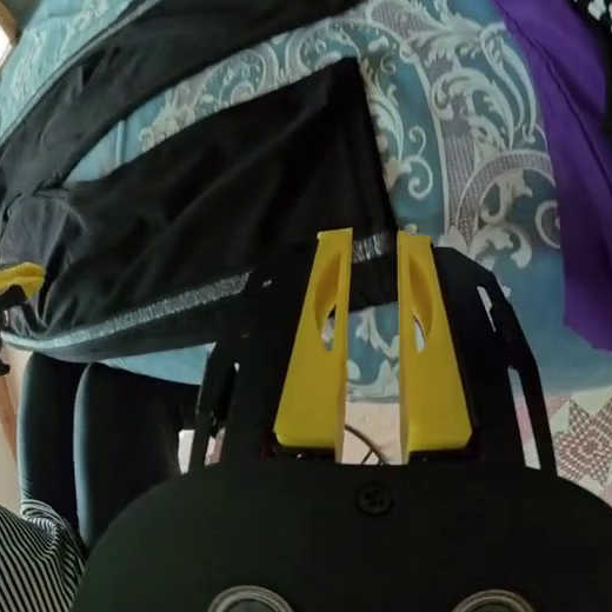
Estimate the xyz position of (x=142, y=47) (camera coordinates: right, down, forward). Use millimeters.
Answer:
(-236, -318, 327)

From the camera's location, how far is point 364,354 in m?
0.250

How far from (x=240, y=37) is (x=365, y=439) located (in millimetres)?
960

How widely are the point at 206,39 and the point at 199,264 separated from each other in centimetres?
24.4

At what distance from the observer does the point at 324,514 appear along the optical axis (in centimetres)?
5.0

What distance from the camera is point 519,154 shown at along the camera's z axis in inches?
7.03

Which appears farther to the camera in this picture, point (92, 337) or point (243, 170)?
point (92, 337)

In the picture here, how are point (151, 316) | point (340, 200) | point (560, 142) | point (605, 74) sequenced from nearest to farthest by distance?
point (605, 74) → point (560, 142) → point (340, 200) → point (151, 316)

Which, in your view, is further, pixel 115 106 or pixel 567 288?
pixel 115 106

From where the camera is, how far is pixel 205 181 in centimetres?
29.4

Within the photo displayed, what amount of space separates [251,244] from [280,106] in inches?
4.80

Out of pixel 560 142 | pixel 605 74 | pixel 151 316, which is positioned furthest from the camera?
pixel 151 316

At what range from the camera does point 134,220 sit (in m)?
0.331

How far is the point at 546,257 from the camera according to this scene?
17.8 centimetres

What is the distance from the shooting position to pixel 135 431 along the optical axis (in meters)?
0.399

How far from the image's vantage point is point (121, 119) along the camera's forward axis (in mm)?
357

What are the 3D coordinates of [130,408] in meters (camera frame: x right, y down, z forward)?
(-0.233, 0.139, 0.406)

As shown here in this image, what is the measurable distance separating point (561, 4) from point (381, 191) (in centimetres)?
18.1

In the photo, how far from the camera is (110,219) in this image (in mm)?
346

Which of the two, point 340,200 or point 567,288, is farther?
point 340,200

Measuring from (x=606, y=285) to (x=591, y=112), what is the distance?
100 millimetres

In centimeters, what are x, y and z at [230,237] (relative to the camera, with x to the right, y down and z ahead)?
(-6.8, -5.8, 28.5)

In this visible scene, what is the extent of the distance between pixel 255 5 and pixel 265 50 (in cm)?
6.4
